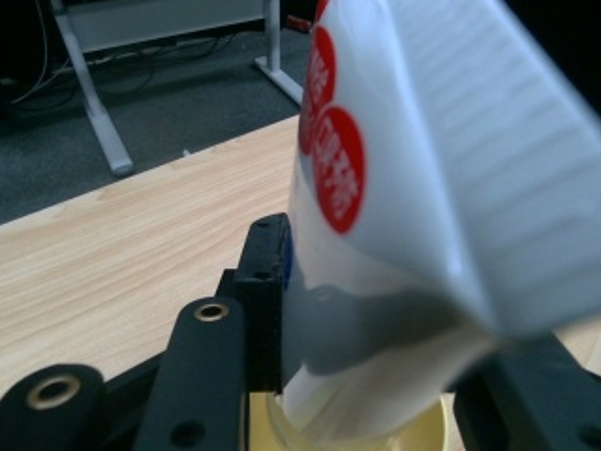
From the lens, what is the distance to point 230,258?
335 mm

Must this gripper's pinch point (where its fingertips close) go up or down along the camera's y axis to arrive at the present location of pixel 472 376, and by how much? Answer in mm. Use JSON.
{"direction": "down", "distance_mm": 17}

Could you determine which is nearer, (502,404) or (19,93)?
(502,404)

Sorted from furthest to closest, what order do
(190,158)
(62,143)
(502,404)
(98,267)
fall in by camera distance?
(62,143)
(190,158)
(98,267)
(502,404)

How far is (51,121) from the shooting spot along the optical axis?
1502 mm

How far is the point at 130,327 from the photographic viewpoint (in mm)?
291

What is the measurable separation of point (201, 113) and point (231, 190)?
4.240 feet

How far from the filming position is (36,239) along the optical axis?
0.340 m

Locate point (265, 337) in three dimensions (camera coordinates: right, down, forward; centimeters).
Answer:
(-0.7, 2.2, 8.1)

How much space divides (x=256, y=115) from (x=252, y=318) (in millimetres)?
1579

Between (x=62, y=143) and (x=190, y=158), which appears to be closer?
(x=190, y=158)

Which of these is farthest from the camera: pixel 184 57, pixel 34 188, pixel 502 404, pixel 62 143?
pixel 184 57

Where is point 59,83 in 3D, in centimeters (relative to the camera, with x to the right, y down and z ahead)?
(-100.4, -59.0, 167.2)

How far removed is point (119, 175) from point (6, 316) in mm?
1114

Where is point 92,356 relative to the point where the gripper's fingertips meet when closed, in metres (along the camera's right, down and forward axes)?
(-0.150, 0.082, 0.163)

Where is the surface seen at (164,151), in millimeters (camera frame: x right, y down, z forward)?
(-475, -259, 1416)

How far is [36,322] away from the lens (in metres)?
0.291

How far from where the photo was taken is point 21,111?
1535 mm

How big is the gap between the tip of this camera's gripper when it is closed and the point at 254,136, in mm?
351

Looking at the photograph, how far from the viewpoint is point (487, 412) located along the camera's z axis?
0.063 meters

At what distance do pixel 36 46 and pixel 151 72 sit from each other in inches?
16.72

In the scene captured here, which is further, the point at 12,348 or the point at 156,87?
the point at 156,87

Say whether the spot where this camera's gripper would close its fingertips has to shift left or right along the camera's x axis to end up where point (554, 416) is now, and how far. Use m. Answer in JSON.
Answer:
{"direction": "right", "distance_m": 0.025}

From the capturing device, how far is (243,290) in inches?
3.16

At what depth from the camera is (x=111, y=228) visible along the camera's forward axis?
13.83 inches

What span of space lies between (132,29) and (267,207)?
1360 millimetres

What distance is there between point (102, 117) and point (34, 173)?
1.023 feet
